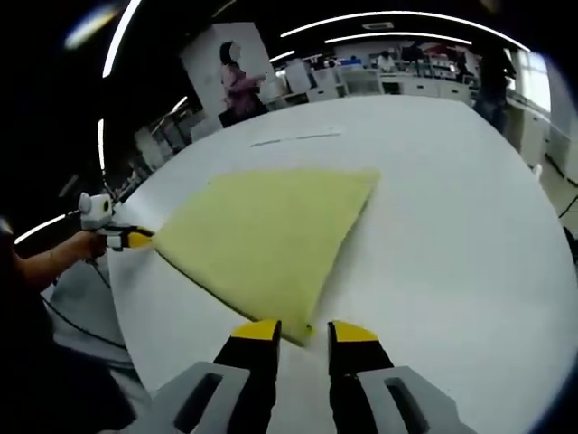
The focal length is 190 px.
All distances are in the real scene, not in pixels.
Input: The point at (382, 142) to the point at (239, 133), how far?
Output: approximately 29.6 inches
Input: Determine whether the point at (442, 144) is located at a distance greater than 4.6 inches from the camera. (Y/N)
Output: Y
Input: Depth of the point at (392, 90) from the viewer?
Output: approximately 58.7 inches
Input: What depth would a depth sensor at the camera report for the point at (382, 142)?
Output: approximately 11.9 inches
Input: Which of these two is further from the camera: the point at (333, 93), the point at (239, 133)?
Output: the point at (333, 93)
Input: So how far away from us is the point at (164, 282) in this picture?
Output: approximately 8.7 inches
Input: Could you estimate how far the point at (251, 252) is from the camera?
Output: approximately 7.8 inches
